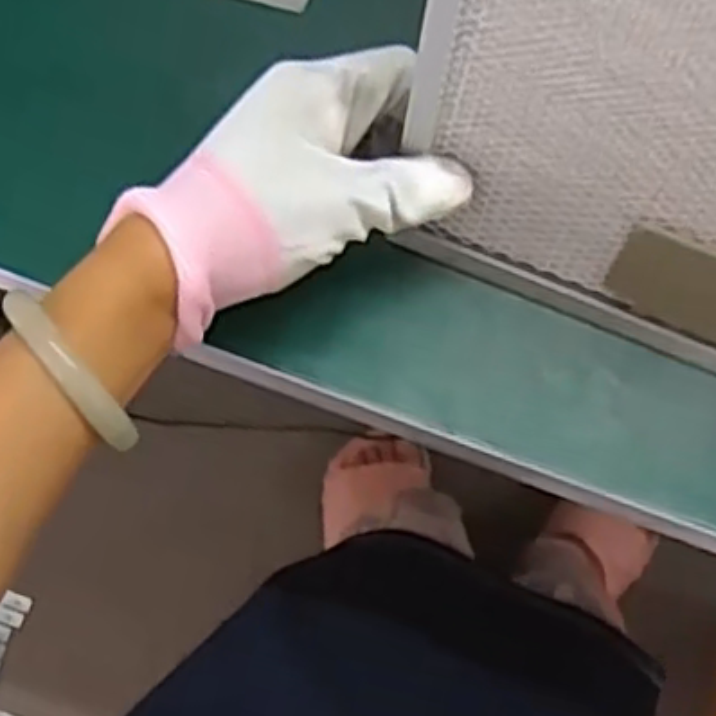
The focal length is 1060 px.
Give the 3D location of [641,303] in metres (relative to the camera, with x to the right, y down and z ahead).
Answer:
(0.107, -0.020, 0.415)

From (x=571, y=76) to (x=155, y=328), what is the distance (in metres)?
0.156

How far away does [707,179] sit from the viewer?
356 millimetres

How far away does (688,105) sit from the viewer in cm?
33.8

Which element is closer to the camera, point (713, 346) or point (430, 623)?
point (713, 346)

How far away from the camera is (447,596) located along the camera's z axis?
0.598 meters

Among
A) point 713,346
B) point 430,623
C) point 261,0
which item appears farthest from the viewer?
point 430,623

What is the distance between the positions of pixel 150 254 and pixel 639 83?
16.4cm

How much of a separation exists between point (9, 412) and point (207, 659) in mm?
255

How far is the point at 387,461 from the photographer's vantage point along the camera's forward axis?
1.127 m

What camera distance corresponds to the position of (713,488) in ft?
1.361

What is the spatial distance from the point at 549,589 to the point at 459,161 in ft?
1.160

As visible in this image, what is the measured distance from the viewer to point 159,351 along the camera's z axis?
0.366 meters

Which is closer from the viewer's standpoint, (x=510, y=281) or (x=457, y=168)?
(x=457, y=168)

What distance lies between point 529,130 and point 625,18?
0.053 metres

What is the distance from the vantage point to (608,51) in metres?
0.335

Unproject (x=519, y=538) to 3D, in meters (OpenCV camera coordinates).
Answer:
(0.170, 0.192, 1.120)

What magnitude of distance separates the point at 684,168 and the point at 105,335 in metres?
0.195

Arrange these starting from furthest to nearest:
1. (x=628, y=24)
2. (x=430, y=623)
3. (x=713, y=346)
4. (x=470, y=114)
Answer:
1. (x=430, y=623)
2. (x=713, y=346)
3. (x=470, y=114)
4. (x=628, y=24)

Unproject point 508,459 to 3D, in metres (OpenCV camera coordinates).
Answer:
(0.058, 0.040, 0.412)

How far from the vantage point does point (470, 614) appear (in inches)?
23.52

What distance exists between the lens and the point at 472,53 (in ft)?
1.151

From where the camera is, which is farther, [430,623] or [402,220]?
[430,623]
